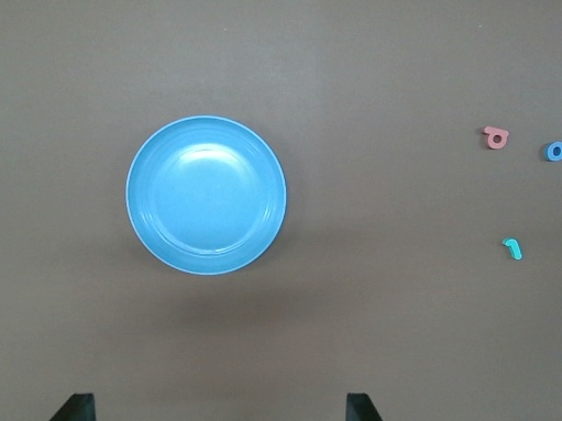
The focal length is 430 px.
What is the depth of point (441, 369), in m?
0.610
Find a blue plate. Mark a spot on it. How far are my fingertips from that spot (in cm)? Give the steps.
Where the fingertips would meet: pixel (221, 402), depth ≈ 16.4 cm
Blue plate: pixel (205, 187), depth ≈ 54.3 cm
Forward = object depth - fingertip depth = 54.3 - 16.4 = 37.9 cm
Right of the fingertips ≈ -4.5 cm
Down from the fingertips ≈ -13.1 cm
Straight-line distance = √(forward² + right² + down²) = √(37.9² + (-4.5)² + (-13.1)²) = 40.4 cm
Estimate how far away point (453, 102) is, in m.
0.534
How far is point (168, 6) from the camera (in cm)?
50.5
